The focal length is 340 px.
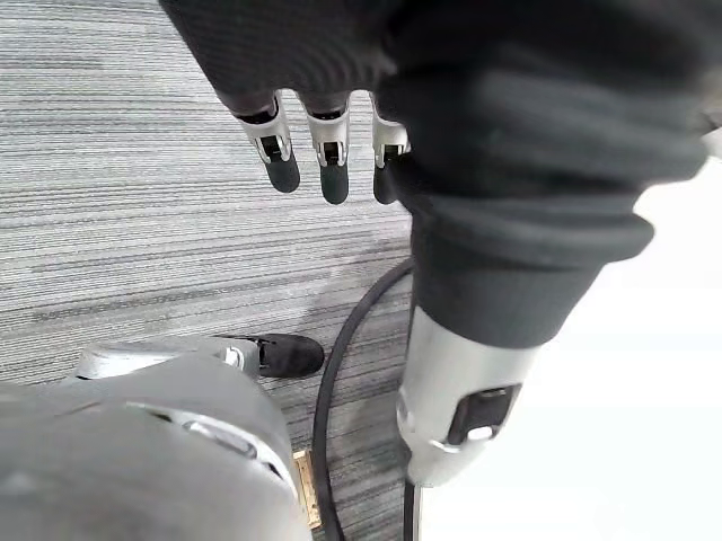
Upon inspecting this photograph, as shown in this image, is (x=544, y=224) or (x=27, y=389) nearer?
(x=544, y=224)

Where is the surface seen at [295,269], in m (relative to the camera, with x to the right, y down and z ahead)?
(-0.135, -0.020, 0.607)

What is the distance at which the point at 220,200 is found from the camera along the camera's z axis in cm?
58.8

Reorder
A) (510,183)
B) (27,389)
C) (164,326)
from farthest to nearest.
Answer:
(164,326)
(27,389)
(510,183)

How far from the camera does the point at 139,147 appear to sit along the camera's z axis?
1.868ft

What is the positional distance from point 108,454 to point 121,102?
681mm

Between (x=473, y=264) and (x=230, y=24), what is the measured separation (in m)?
0.06

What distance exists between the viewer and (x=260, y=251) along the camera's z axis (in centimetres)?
59.4

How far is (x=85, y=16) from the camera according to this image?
57.1 cm

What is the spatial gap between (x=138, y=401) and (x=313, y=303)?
0.46 m

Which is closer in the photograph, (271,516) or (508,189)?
(508,189)

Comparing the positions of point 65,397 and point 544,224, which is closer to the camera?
point 544,224

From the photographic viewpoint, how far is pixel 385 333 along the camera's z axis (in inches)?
24.46

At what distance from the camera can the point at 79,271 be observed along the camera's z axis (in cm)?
52.5

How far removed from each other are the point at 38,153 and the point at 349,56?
71.1 centimetres

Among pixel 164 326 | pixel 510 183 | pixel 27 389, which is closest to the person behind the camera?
pixel 510 183

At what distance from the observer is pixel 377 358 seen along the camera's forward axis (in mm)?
612

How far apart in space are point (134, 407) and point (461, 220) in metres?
0.18

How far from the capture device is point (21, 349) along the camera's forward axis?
49.4 cm

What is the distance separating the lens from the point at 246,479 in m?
0.13

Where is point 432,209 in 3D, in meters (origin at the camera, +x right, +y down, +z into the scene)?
(0.011, -0.013, 0.060)

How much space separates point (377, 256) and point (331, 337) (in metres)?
0.18

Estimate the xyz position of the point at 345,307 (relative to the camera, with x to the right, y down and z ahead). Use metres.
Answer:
(-0.046, 0.048, 0.626)
